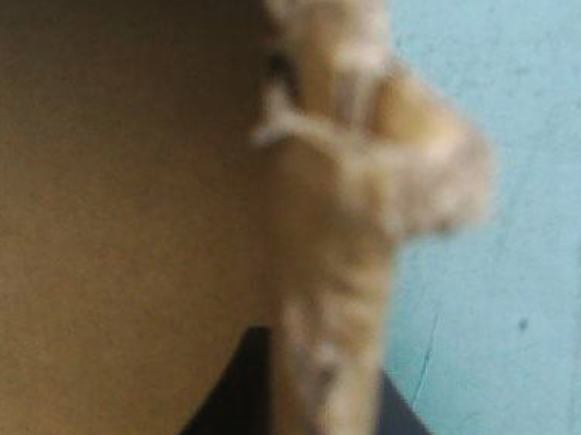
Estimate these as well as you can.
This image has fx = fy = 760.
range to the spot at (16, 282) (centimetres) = 16.7
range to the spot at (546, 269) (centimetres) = 29.0
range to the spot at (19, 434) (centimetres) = 17.0
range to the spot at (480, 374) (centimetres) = 28.5
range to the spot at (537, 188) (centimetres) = 29.6
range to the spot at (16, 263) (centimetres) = 16.7
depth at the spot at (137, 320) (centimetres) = 16.9
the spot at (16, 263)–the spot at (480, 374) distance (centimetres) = 18.2
